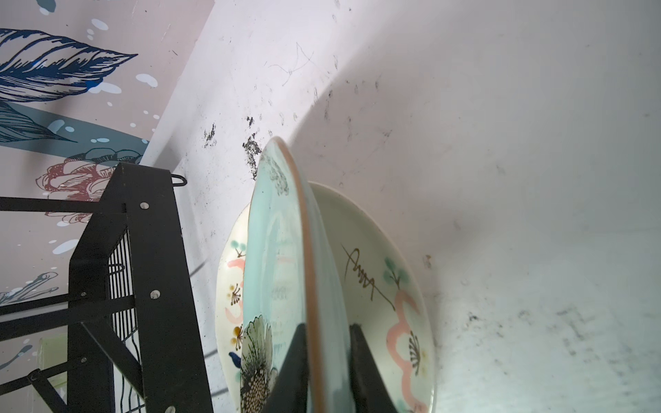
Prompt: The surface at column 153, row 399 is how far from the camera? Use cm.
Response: 19.0

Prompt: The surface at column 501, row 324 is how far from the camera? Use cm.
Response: 11.8

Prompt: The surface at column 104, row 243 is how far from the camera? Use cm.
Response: 39.0

